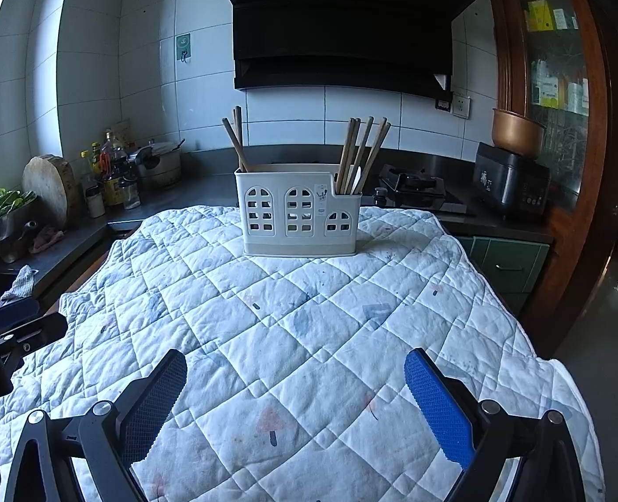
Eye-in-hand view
Say the depth of the surface at 253,469. Give it in cm. No need to be exact. Just the number.
Answer:
16
From this vantage point, how far off is the surface at 497,245? Give it in cm. No need to be exact. Just the number.
Answer:
72
Is the distance from the camera to the surface at 182,77 greater than the distance to the surface at 183,443?
Answer:
Yep
Next, the distance between the surface at 182,77 and the surface at 131,236. Give it in cm. No need to be exact. Just the number.
Answer:
86
I want the one farther from the camera, the surface at 246,457 or the surface at 407,393.
Answer:
surface at 407,393
Camera distance of the surface at 131,236? Give it in cm. No need to be exact. Just the number.
Answer:
55
Next, the distance between the surface at 497,245 and the surface at 246,457. Give it in cm. No need to be exact. Just the number.
Answer:
88
